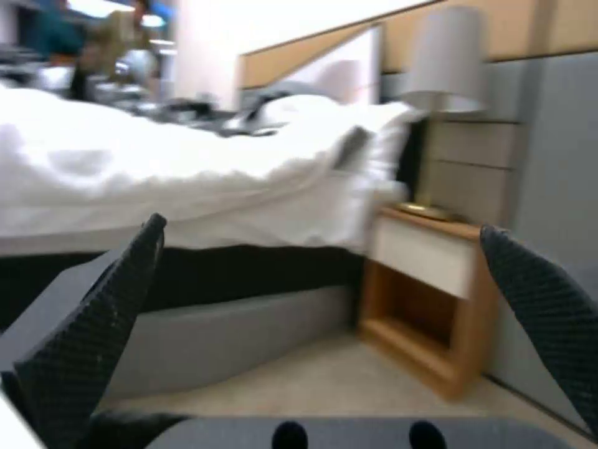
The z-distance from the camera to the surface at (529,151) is 41.6 in.
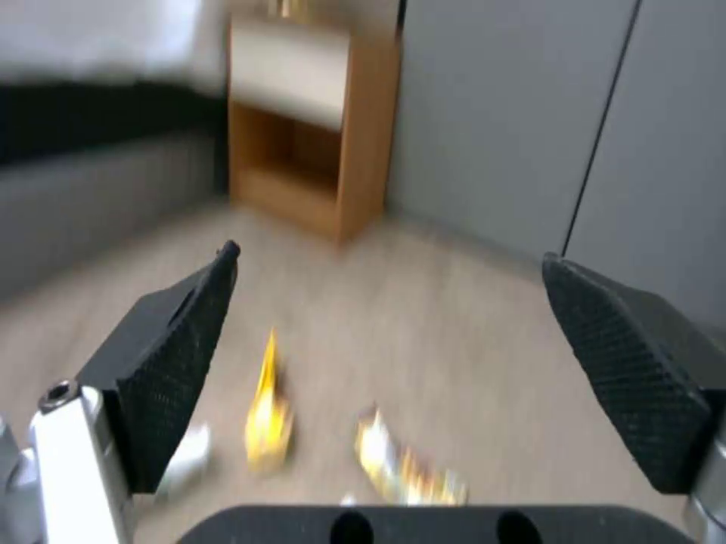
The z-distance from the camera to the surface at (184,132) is 38.8 in.
